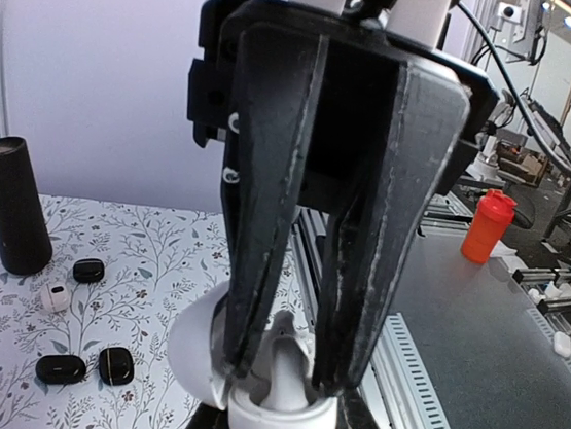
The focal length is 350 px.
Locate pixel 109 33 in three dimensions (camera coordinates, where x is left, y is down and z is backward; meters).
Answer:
(0.341, -0.351, -0.560)

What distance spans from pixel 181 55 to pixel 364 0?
1.979 ft

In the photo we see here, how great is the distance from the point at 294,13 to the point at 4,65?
821 mm

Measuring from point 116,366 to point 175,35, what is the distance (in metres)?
0.564

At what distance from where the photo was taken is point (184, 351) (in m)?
0.066

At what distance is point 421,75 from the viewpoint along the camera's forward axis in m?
0.080

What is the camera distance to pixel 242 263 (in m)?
0.066

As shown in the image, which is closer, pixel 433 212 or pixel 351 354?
pixel 351 354

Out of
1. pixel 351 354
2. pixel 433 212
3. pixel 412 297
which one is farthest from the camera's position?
pixel 433 212

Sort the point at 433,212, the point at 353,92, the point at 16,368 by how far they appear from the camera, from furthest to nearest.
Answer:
the point at 433,212
the point at 16,368
the point at 353,92

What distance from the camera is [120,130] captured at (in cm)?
66.7

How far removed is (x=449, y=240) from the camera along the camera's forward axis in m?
0.822

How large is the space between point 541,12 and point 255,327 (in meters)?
0.752

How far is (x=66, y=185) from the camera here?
2.349ft

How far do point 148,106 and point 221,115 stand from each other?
0.614 meters

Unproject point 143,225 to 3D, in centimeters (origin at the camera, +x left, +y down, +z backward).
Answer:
(27.9, 2.3, -65.1)

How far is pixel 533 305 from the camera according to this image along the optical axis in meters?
0.635

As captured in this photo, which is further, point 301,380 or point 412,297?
point 412,297

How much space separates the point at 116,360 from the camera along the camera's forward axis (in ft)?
1.206

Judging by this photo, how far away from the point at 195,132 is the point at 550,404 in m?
0.648

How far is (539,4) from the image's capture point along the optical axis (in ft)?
1.541

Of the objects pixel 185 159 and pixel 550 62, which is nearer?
pixel 185 159

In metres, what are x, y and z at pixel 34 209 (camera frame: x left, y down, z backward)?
(0.383, -0.006, -0.442)
